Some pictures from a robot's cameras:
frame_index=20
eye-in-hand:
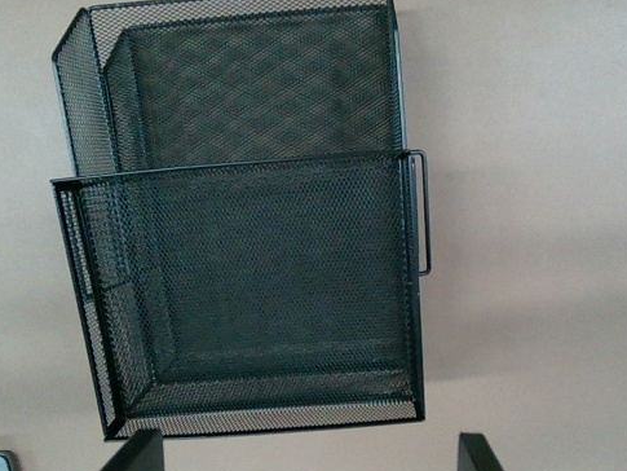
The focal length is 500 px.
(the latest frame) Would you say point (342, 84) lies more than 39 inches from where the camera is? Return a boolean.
false
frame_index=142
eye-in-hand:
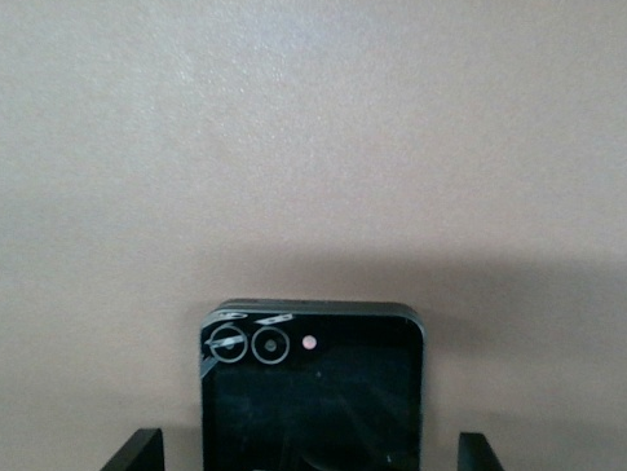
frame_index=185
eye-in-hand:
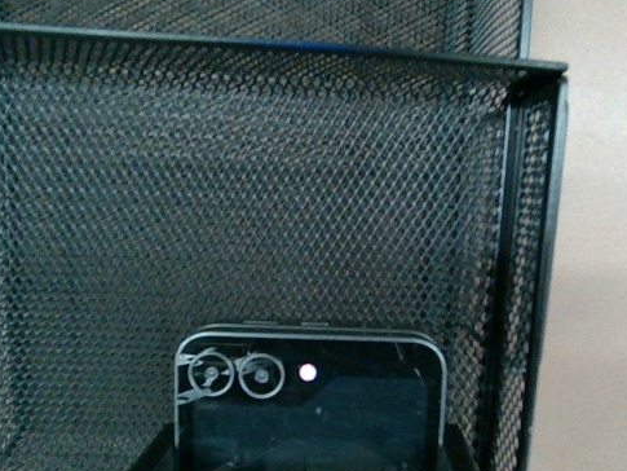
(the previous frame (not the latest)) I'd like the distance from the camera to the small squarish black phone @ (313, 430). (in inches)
6.2
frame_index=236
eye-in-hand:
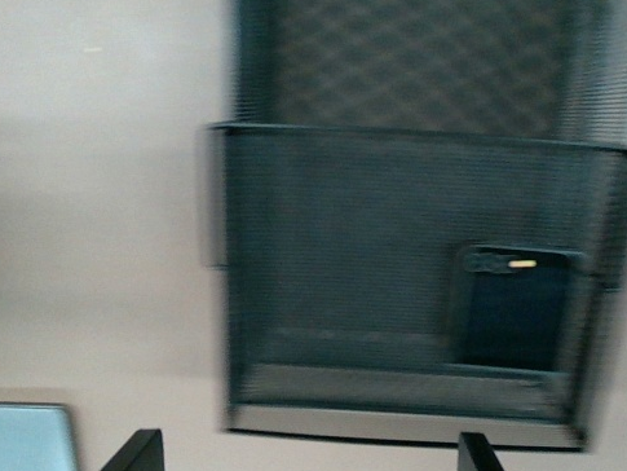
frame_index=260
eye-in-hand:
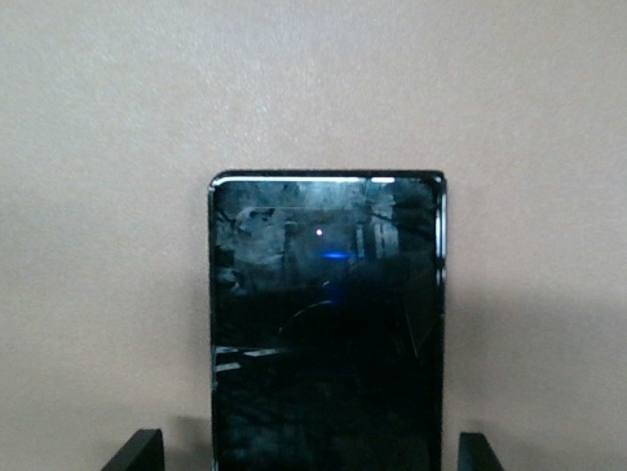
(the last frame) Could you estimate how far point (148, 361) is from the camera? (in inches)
6.6
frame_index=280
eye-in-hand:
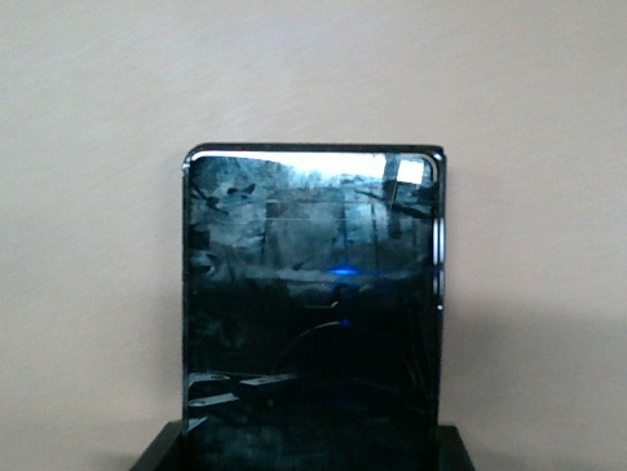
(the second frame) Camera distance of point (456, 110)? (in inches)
6.3
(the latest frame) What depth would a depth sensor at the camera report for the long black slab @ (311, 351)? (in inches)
5.3
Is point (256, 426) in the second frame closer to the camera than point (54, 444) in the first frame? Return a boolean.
true
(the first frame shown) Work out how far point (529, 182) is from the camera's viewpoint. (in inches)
18.6
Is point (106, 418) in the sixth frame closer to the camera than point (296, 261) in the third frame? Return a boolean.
true
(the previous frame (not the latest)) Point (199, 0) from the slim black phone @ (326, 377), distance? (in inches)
4.9
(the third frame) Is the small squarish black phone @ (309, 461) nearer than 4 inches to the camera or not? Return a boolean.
false
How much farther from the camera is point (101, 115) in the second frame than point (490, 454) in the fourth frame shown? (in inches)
1.8
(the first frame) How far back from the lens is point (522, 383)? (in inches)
19.8
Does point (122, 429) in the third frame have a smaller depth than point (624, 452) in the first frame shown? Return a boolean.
true
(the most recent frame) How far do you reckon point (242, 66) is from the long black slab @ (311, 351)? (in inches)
3.4
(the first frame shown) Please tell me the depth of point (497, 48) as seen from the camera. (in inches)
18.1
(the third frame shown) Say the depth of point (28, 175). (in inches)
11.1
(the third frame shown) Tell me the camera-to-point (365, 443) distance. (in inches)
5.1
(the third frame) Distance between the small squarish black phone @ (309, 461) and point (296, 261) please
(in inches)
6.2
